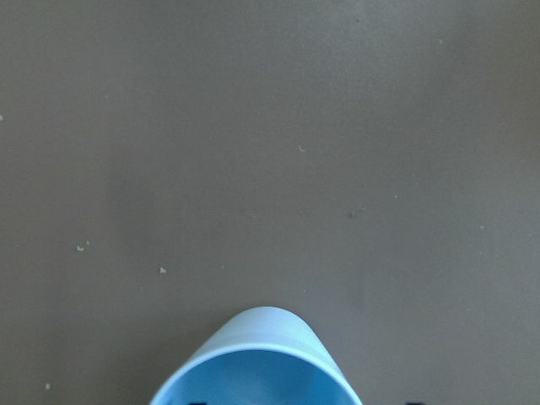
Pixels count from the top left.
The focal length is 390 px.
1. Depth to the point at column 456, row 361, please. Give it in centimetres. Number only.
20.4
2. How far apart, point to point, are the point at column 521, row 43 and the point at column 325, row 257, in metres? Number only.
0.153
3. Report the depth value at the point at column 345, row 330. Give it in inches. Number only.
8.1
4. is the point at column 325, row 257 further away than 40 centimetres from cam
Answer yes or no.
No
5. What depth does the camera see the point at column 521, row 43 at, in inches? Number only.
8.0
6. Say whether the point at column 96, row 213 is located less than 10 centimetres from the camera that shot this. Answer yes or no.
No
